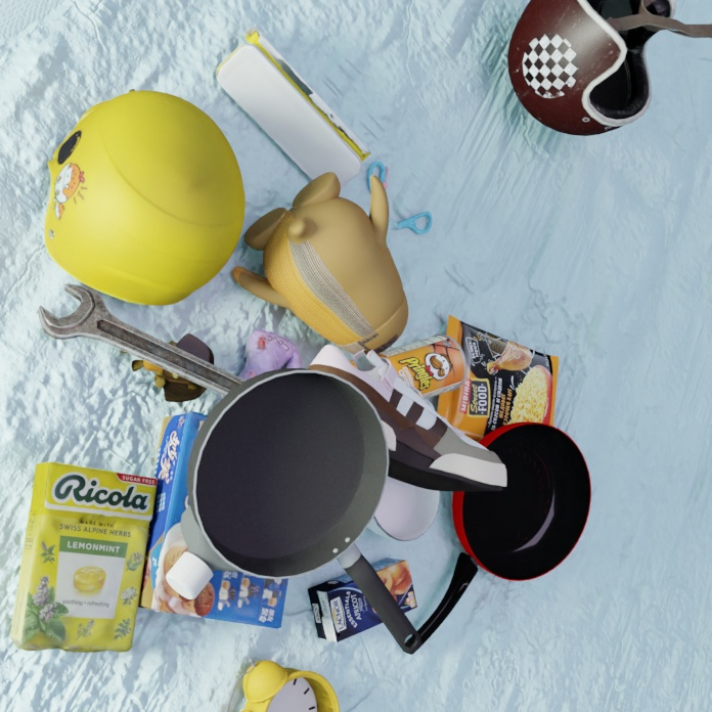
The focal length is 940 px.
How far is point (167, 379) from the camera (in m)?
0.967
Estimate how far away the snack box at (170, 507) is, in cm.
100.3
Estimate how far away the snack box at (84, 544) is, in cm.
92.8
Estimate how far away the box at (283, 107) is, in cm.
114.2
